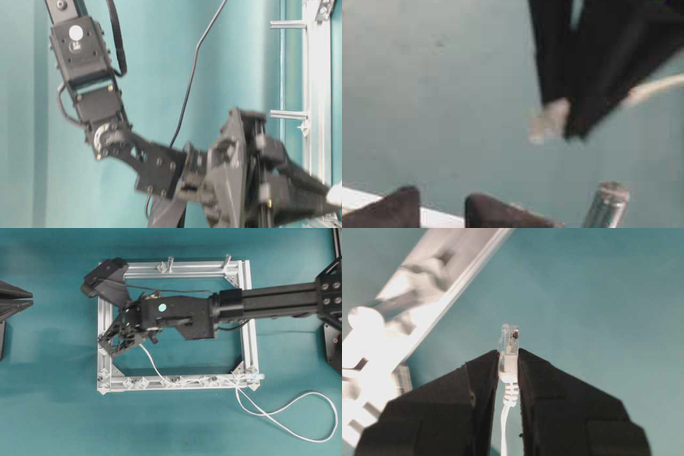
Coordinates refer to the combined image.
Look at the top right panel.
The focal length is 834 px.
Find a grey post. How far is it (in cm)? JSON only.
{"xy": [603, 212], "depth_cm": 30.7}
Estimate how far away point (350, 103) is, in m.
0.438
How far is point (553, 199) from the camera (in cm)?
41.1
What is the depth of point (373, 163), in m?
0.412
